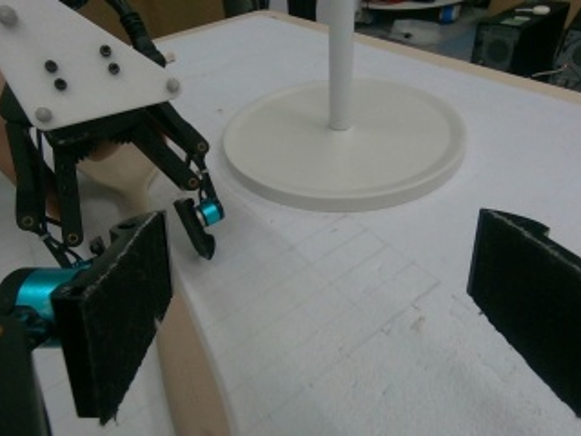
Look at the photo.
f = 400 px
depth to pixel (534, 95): 38.7 cm
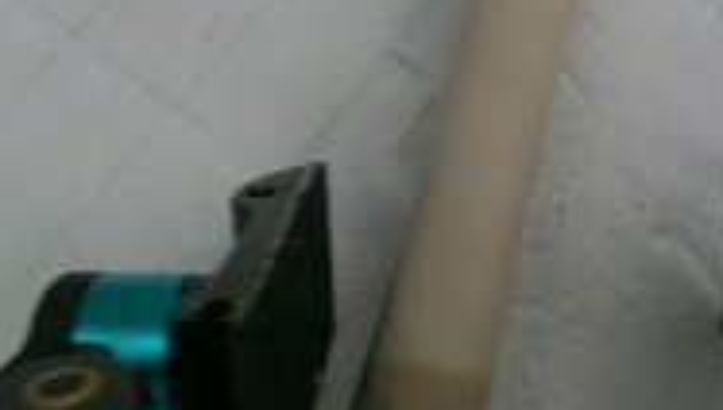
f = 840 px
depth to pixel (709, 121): 11.0 cm
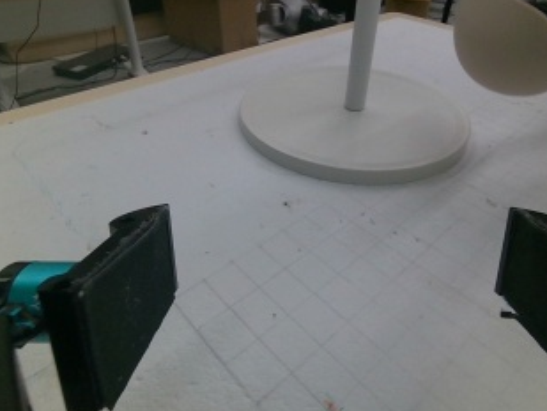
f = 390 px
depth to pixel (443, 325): 19.2 cm
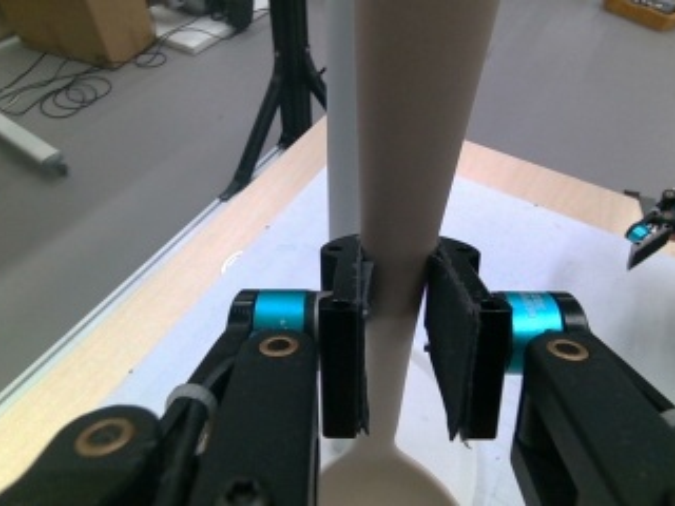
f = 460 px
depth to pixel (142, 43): 201.9 cm
